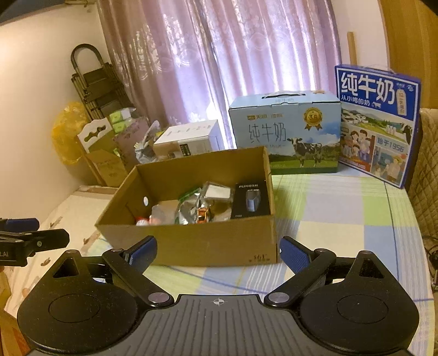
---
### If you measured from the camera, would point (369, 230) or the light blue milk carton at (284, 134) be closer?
point (369, 230)

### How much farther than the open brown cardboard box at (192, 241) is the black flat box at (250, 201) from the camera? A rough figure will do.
approx. 104 mm

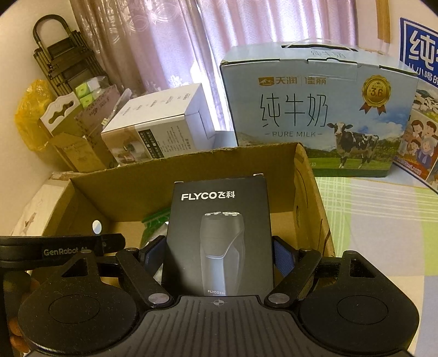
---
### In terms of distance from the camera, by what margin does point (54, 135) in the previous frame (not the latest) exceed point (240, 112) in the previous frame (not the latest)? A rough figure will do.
approx. 686 mm

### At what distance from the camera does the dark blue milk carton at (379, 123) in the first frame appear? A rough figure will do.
approx. 354 mm

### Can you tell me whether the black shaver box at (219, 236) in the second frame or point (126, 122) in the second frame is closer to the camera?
the black shaver box at (219, 236) in the second frame

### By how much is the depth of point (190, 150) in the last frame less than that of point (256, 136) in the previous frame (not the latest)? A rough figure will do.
154 mm

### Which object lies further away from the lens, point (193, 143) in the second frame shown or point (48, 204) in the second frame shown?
point (48, 204) in the second frame shown

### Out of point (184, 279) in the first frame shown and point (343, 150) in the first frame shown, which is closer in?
point (184, 279) in the first frame shown

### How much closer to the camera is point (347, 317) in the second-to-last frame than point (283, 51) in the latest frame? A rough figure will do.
165 mm

